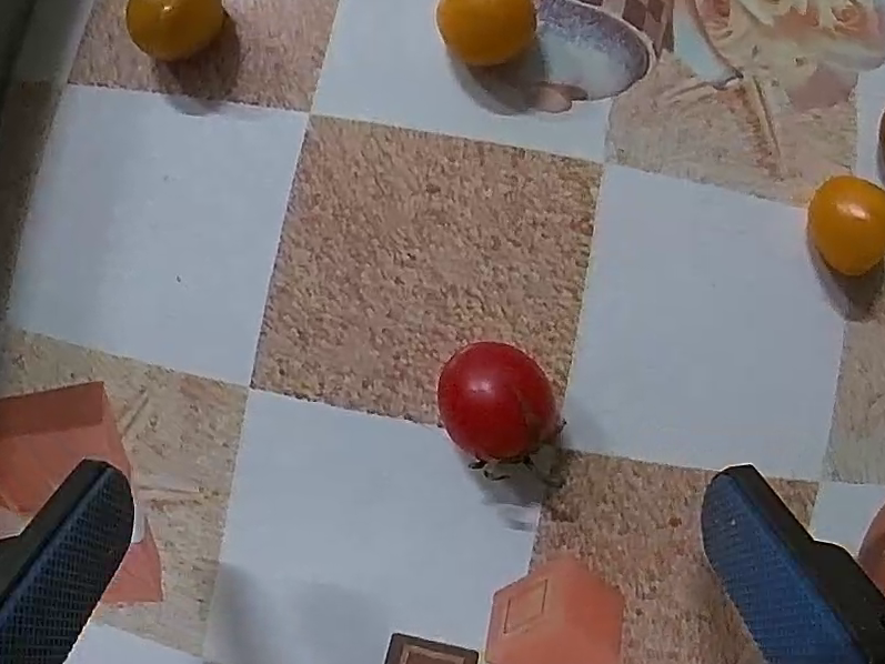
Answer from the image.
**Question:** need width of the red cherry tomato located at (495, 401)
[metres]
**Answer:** 0.021 metres

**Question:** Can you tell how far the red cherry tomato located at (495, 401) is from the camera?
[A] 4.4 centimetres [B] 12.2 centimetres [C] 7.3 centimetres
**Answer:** B

